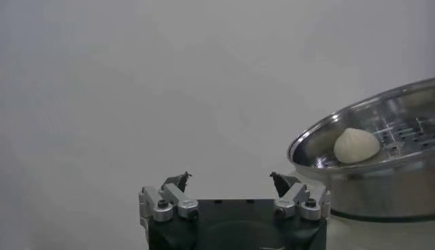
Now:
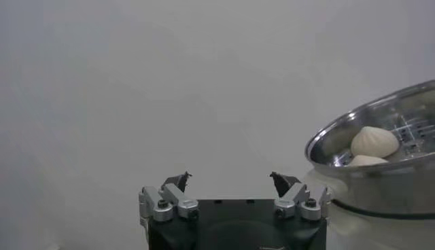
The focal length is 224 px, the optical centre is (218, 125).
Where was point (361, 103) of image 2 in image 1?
[345, 105]
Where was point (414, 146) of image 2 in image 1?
[395, 148]
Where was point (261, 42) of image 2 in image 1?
[247, 41]
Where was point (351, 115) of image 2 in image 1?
[335, 117]
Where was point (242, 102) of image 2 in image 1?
[227, 101]
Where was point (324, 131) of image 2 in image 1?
[308, 132]
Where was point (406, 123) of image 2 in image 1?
[387, 126]
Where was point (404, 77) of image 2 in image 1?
[386, 81]
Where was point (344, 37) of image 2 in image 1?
[330, 40]
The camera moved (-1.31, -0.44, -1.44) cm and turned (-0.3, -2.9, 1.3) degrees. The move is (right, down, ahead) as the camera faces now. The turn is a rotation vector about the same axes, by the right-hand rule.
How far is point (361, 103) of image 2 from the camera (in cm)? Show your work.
Same point in image 1: (345, 105)
Lens distortion: small
With the camera's turn undone = (345, 105) rotated by (0.3, 2.9, -1.3) degrees = (360, 100)
Disparity in y = 100 - 103 = -3 px, too small to triangulate
Depth: about 64.0 cm
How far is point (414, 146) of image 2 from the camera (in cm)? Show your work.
Same point in image 1: (395, 148)
Lens distortion: small
With the camera's turn undone = (395, 148) rotated by (0.3, 2.9, -1.3) degrees = (415, 143)
Disparity in y = 143 - 146 = -3 px, too small to triangulate
Depth: about 38.2 cm
